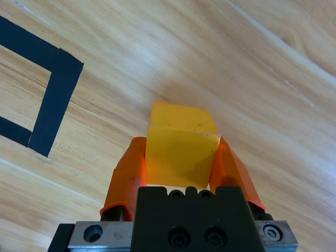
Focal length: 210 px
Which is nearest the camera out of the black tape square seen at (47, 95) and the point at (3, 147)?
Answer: black tape square seen at (47, 95)
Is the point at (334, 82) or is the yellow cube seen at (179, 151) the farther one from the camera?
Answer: point at (334, 82)
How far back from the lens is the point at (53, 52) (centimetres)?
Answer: 15.1
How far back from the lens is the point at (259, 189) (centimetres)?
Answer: 20.1
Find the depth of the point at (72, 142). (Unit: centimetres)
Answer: 18.7
